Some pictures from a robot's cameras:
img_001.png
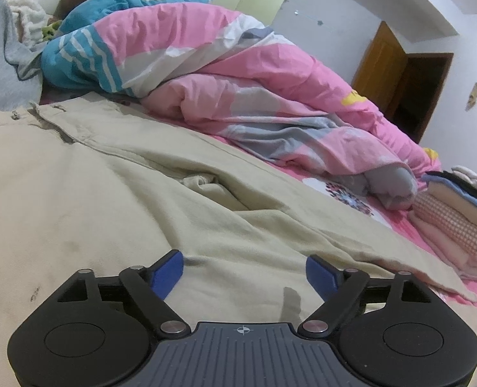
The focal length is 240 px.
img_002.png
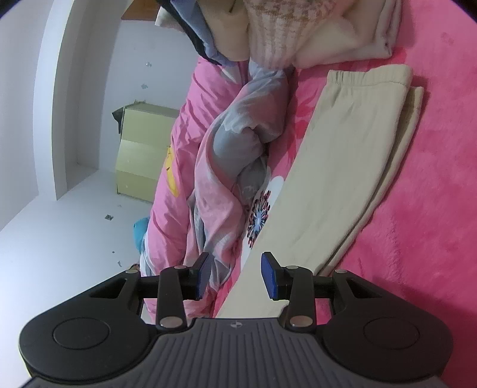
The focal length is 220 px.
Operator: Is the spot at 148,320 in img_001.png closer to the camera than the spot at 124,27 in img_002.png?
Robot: Yep.
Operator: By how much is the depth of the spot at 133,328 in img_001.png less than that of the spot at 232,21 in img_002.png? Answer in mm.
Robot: 111 mm.
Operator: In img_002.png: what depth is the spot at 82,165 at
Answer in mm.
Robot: 2670 mm.
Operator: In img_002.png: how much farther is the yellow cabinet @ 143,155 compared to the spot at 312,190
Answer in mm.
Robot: 1966 mm.
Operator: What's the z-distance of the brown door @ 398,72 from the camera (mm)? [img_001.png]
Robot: 1995 mm.
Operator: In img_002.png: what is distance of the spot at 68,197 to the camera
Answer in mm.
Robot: 2093 mm.
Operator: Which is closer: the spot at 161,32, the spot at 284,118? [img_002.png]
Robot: The spot at 284,118.
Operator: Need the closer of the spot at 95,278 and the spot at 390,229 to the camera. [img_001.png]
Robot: The spot at 95,278.
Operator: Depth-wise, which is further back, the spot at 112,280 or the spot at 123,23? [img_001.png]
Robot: The spot at 123,23.
